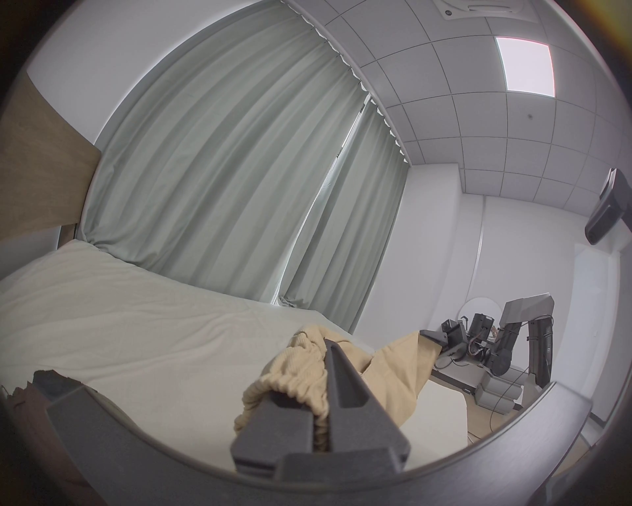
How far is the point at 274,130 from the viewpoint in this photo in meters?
1.03

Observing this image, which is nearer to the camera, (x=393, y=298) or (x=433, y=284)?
(x=433, y=284)

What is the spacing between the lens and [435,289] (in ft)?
5.89

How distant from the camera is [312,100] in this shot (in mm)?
1153

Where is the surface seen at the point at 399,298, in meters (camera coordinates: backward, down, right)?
(-1.974, 0.572, 1.050)

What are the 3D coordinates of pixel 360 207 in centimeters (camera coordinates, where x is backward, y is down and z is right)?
(-179.4, -50.4, 48.9)

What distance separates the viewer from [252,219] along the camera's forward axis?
3.640 feet

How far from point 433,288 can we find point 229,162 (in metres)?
2.35

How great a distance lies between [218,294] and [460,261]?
300.1 centimetres

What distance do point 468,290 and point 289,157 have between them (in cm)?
277.6

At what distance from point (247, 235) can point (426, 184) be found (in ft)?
8.30

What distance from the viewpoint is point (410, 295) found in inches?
75.40

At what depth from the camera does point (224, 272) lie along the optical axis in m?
1.08

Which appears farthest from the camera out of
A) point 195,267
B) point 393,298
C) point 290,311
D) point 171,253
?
point 393,298

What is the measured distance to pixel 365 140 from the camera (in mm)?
1623

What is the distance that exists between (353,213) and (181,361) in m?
1.78

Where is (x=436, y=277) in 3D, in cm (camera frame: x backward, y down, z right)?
(-178.3, 29.6, 146.2)

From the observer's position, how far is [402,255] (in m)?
2.11

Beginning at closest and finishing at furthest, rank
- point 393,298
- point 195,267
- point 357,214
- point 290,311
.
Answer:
point 195,267, point 290,311, point 357,214, point 393,298

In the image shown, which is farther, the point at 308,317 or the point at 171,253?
the point at 308,317

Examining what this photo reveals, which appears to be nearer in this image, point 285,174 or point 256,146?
point 256,146

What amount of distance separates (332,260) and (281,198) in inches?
32.98

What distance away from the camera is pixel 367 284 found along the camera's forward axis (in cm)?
214.3
